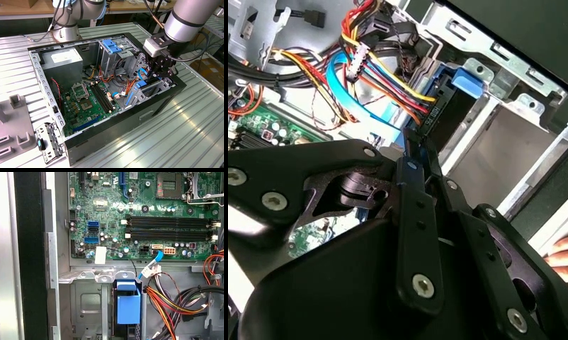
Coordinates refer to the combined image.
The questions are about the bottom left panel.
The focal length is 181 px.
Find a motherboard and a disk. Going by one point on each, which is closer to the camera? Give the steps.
Motherboard: at (161, 221), depth: about 28.9 cm
Disk: at (129, 307), depth: about 16.2 cm
Compare the depths: 16.2 < 28.9
Closer to the camera: disk
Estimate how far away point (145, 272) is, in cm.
25.3
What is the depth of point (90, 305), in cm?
31.6
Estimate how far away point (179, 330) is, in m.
0.337
